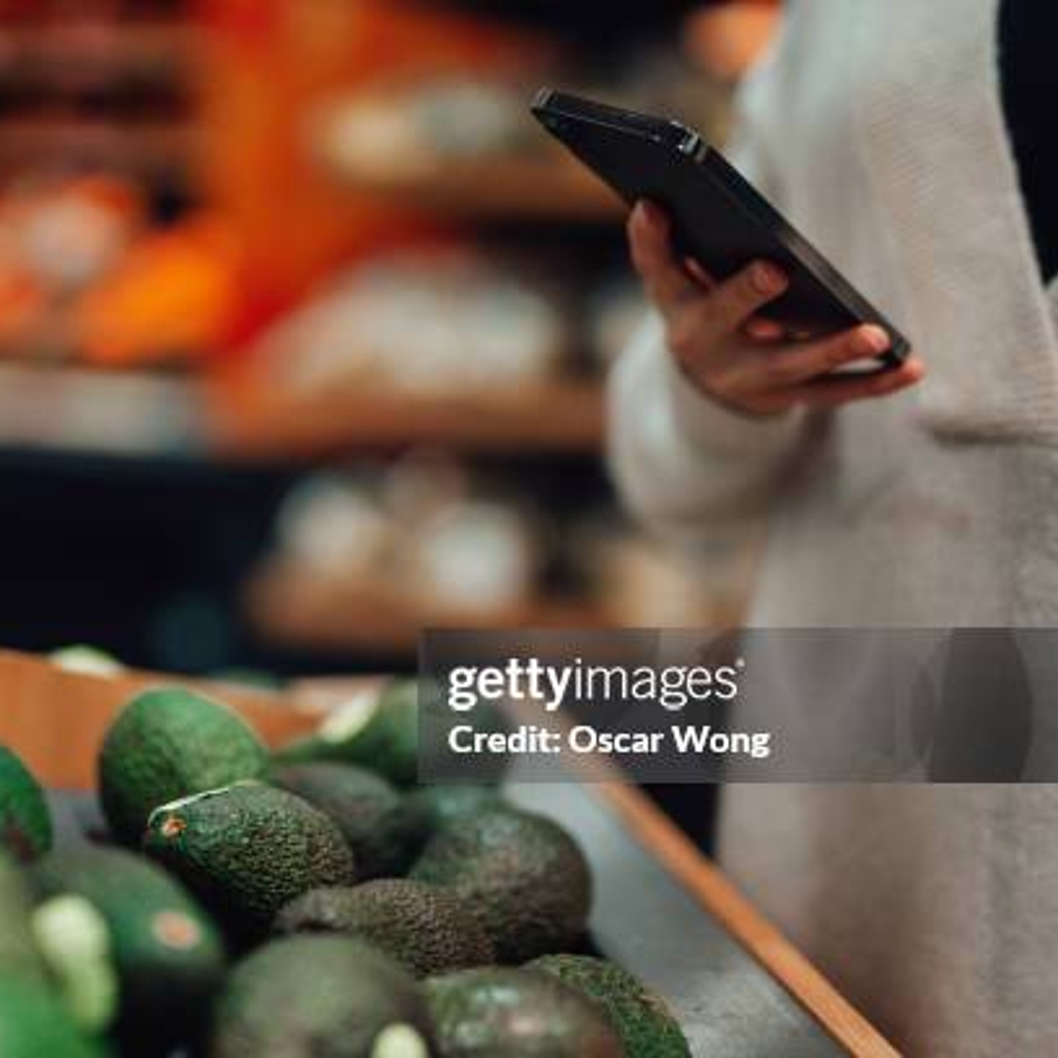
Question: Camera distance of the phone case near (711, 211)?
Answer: 0.766 metres

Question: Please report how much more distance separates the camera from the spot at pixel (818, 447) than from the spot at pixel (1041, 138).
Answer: 0.137 metres

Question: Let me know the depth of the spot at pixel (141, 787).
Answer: 0.761 metres

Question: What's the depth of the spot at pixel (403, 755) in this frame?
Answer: 0.850 metres

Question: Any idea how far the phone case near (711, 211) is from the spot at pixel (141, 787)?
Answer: 0.257 metres

